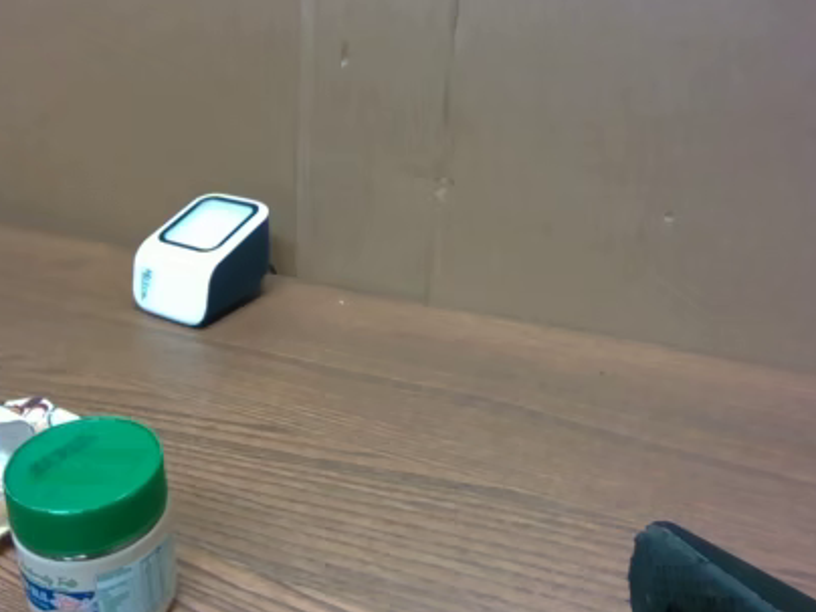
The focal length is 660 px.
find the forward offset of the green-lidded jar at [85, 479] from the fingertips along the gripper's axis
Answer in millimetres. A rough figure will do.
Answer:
About 143 mm
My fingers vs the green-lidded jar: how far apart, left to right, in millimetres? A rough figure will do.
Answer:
Left: 97 mm
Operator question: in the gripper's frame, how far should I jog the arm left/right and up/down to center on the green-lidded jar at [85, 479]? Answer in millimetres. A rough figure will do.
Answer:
Left: 97 mm, down: 103 mm
